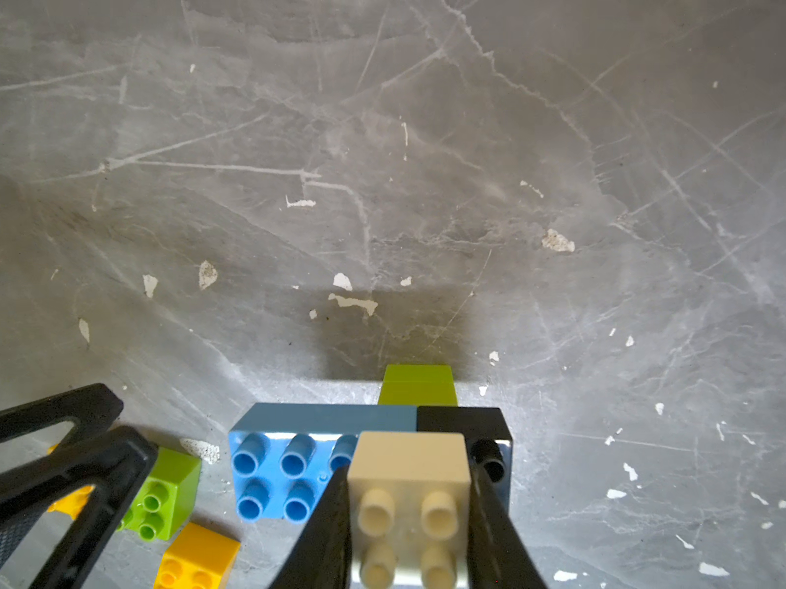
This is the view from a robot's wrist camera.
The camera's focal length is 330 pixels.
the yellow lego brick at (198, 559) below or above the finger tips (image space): below
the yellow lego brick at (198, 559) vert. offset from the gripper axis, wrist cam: 0.104 meters down
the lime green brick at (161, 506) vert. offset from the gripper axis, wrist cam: 0.069 meters down
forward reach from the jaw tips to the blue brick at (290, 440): 0.016 meters
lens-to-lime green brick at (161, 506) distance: 0.160 meters
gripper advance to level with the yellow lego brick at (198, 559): 0.033 meters
